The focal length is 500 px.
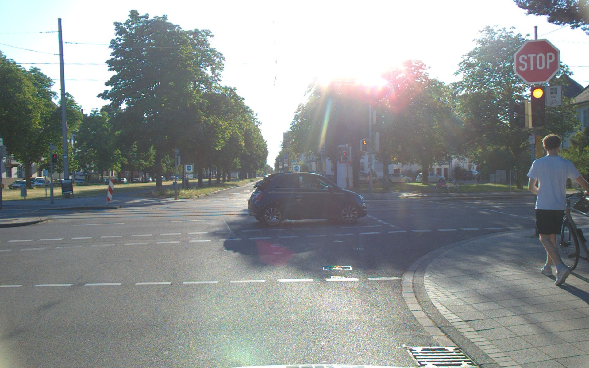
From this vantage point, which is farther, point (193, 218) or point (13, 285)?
point (193, 218)

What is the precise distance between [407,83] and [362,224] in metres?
21.0

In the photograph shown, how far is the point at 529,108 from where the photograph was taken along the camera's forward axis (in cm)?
3577

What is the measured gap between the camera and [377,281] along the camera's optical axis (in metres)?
7.21

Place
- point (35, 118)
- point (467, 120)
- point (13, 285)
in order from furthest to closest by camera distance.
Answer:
point (35, 118)
point (467, 120)
point (13, 285)

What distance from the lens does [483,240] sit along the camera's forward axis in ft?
35.8

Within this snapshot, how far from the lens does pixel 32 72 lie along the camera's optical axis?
67695 millimetres

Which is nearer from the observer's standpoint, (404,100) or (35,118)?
(404,100)

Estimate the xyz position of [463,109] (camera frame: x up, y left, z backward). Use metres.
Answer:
(5.37, -12.95, -39.03)

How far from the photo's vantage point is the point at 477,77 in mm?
36930

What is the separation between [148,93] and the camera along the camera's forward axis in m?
38.5

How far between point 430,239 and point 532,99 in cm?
2898

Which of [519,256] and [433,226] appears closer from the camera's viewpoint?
[519,256]

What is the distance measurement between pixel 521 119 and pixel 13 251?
34.5m

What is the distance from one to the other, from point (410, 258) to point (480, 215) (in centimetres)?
795

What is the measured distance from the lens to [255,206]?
45.7 feet

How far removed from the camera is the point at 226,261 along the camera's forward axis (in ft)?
29.6

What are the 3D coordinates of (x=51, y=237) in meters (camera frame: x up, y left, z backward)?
(-1.39, 6.35, -12.71)

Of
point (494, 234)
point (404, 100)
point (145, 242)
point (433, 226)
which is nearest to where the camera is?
point (145, 242)

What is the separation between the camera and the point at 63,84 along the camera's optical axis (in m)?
33.6

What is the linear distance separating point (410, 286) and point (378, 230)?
237 inches

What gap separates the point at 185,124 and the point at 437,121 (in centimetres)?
1800

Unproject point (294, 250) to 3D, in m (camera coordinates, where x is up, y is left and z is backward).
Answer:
(-1.35, 0.09, -10.06)
